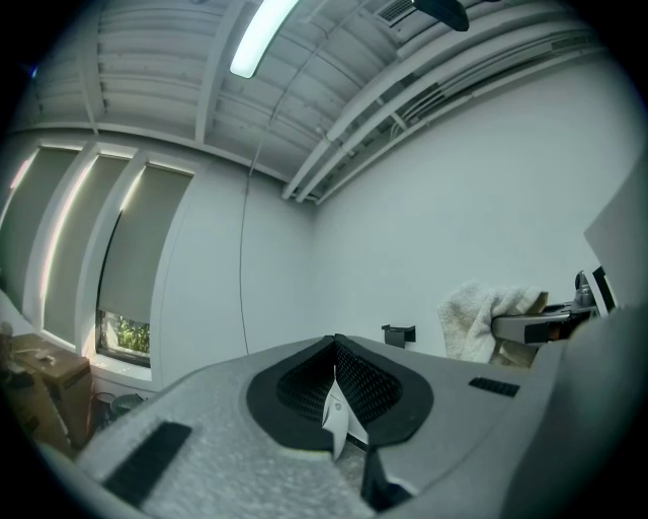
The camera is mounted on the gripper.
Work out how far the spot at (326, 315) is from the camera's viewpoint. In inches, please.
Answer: Around 55.4 in.
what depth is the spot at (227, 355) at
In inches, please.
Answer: Roughly 42.0 in.
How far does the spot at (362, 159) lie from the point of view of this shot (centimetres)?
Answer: Close to 141.9 cm.
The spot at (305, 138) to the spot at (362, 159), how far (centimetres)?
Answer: 65.0 cm
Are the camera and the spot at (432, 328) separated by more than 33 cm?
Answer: Yes.
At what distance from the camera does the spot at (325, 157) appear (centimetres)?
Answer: I'd estimate 150.3 cm.
